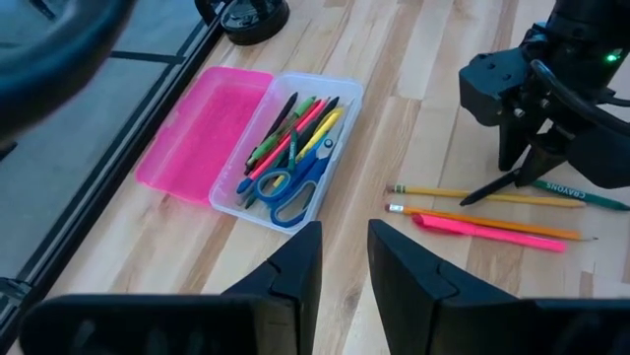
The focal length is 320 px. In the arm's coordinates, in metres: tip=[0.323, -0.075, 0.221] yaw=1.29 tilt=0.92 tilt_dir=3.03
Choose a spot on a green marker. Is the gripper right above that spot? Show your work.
Green marker: at (608, 203)
Spot straight below the gripper: (382, 326)
Error right in the image ~ 0.223 m
Error up in the image ~ 0.097 m
Image right, in the arm's axes = (cos(yaw), sin(yaw)) = (cos(1.29), sin(1.29)) = (0.277, 0.961)
Image up, in the arm's axes = (-sin(yaw), cos(yaw)) = (-0.961, 0.277)
Move = error right * image right + error up * image up = 0.223 * (0.277, 0.961) + 0.097 * (-0.961, 0.277) = (-0.031, 0.241) m
New position = tip + move = (0.323, -0.075) + (-0.031, 0.241) = (0.292, 0.166) m
Length of the move = sqrt((-0.031)**2 + 0.241**2) = 0.243 m
Lined up (within 0.02 m)? 0.243 >= 0.02, so no
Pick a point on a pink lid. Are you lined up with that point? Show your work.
Pink lid: at (202, 128)
Spot straight below the gripper: (382, 326)
Error right in the image ~ -0.245 m
Error up in the image ~ 0.289 m
Image right, in the arm's axes = (cos(yaw), sin(yaw)) = (cos(1.29), sin(1.29)) = (0.277, 0.961)
Image up, in the arm's axes = (-sin(yaw), cos(yaw)) = (-0.961, 0.277)
Move = error right * image right + error up * image up = -0.245 * (0.277, 0.961) + 0.289 * (-0.961, 0.277) = (-0.346, -0.155) m
New position = tip + move = (0.323, -0.075) + (-0.346, -0.155) = (-0.023, -0.230) m
Length of the move = sqrt((-0.346)**2 + (-0.155)**2) = 0.379 m
Lined up (within 0.02 m)? 0.379 >= 0.02, so no
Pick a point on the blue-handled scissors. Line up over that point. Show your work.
Blue-handled scissors: at (302, 178)
Spot straight below the gripper: (382, 326)
Error right in the image ~ -0.076 m
Error up in the image ~ 0.162 m
Image right, in the arm's axes = (cos(yaw), sin(yaw)) = (cos(1.29), sin(1.29)) = (0.277, 0.961)
Image up, in the arm's axes = (-sin(yaw), cos(yaw)) = (-0.961, 0.277)
Move = error right * image right + error up * image up = -0.076 * (0.277, 0.961) + 0.162 * (-0.961, 0.277) = (-0.177, -0.028) m
New position = tip + move = (0.323, -0.075) + (-0.177, -0.028) = (0.146, -0.103) m
Length of the move = sqrt((-0.177)**2 + (-0.028)**2) = 0.179 m
Lined up already (within 0.02 m)? 0.179 >= 0.02, so no
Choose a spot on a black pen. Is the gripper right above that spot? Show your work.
Black pen: at (508, 177)
Spot straight below the gripper: (382, 326)
Error right in the image ~ 0.147 m
Error up in the image ~ 0.136 m
Image right, in the arm's axes = (cos(yaw), sin(yaw)) = (cos(1.29), sin(1.29)) = (0.277, 0.961)
Image up, in the arm's axes = (-sin(yaw), cos(yaw)) = (-0.961, 0.277)
Move = error right * image right + error up * image up = 0.147 * (0.277, 0.961) + 0.136 * (-0.961, 0.277) = (-0.090, 0.179) m
New position = tip + move = (0.323, -0.075) + (-0.090, 0.179) = (0.233, 0.104) m
Length of the move = sqrt((-0.090)**2 + 0.179**2) = 0.200 m
Lined up (within 0.02 m)? 0.200 >= 0.02, so no
